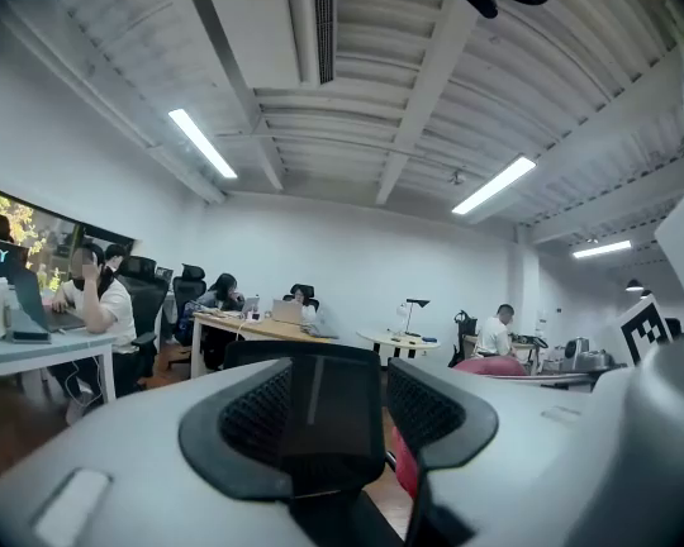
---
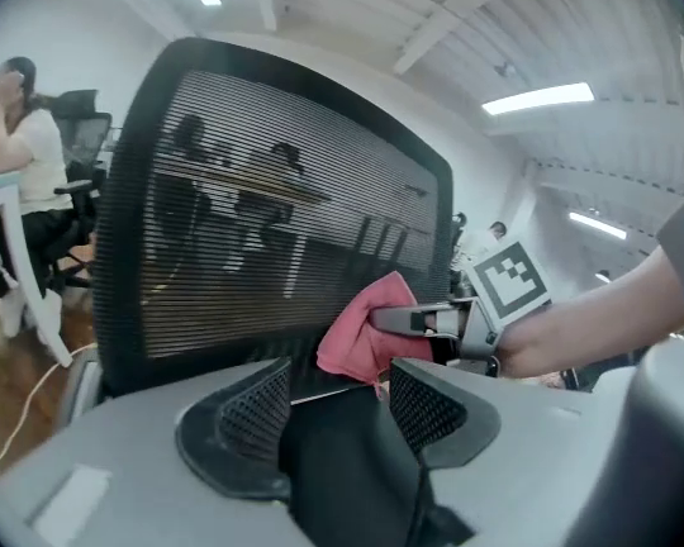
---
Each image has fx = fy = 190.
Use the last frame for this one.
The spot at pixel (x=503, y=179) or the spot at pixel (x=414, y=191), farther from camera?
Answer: That would be the spot at pixel (x=503, y=179).
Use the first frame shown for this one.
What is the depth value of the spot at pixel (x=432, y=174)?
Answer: 2.37 m or so.
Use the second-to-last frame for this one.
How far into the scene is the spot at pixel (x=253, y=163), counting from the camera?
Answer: Looks like 2.71 m.
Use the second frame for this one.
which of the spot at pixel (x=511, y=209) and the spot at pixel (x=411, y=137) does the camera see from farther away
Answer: The spot at pixel (x=511, y=209) is further.
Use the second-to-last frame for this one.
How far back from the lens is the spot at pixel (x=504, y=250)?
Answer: Somewhere near 3.05 m.
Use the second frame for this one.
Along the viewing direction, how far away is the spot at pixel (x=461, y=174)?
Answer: About 2.49 m from the camera.
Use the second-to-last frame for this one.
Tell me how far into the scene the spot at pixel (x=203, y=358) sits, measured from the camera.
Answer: The depth is 1.61 m.
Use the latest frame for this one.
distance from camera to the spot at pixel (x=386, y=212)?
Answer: The spot at pixel (x=386, y=212) sits about 0.28 m away.
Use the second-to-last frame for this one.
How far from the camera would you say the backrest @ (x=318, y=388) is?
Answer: Its depth is about 0.53 m.
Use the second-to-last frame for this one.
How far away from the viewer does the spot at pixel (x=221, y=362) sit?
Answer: It's about 1.70 m away.
